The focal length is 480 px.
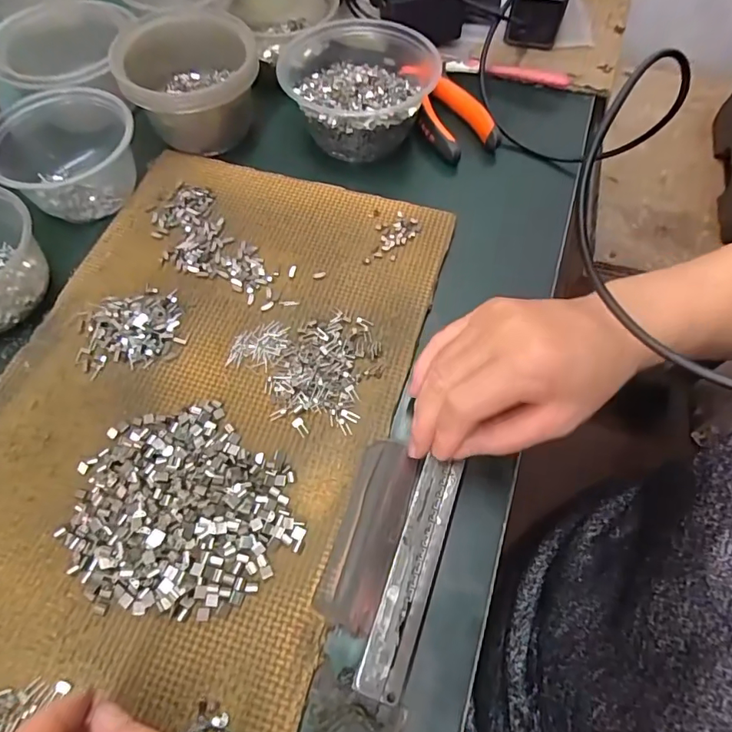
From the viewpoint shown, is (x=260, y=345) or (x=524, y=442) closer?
(x=524, y=442)

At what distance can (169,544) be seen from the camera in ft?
0.868

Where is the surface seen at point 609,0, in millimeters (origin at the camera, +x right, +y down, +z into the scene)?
(279, -420, 563)

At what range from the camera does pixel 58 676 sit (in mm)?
242

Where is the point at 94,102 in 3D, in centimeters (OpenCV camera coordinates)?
(-22.5, -21.7, 39.5)

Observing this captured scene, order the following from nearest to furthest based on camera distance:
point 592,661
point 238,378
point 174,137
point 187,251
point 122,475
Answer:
point 592,661 < point 122,475 < point 238,378 < point 187,251 < point 174,137

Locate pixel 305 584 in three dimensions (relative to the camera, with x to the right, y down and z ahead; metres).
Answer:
(-0.033, 0.120, 0.263)

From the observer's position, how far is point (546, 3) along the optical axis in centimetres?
47.6

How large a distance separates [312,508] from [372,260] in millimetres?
191

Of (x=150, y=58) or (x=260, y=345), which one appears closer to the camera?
(x=260, y=345)

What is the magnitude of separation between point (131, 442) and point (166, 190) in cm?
22.7

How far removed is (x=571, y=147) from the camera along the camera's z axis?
1.697 ft

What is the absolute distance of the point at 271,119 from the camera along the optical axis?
497mm

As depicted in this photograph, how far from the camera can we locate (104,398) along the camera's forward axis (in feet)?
1.047

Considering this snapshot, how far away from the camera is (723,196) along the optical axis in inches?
17.62

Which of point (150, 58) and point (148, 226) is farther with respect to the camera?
point (150, 58)

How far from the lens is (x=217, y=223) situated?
0.388 meters

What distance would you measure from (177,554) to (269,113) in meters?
0.429

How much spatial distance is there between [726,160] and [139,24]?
21.75 inches

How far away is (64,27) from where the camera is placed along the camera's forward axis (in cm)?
45.9

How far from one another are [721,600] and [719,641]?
1.4 centimetres

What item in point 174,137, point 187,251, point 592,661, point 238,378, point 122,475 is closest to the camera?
point 592,661

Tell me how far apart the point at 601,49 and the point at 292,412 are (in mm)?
508
